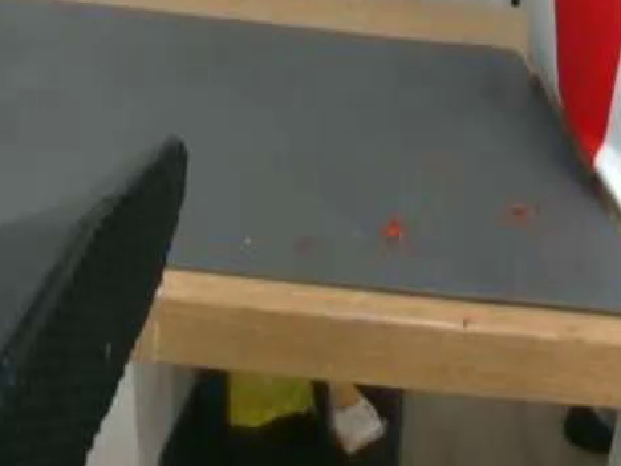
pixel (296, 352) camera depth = 23.8 centimetres
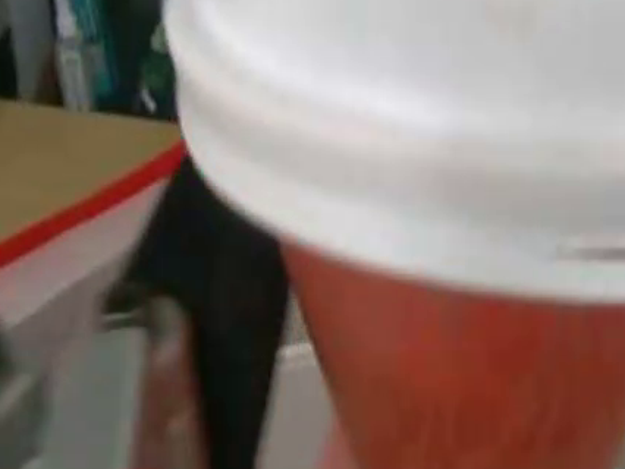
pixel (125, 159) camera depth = 68.3 centimetres
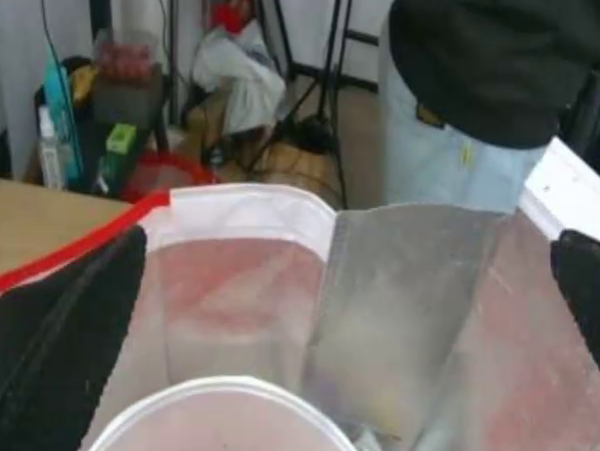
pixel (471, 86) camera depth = 71.9 centimetres
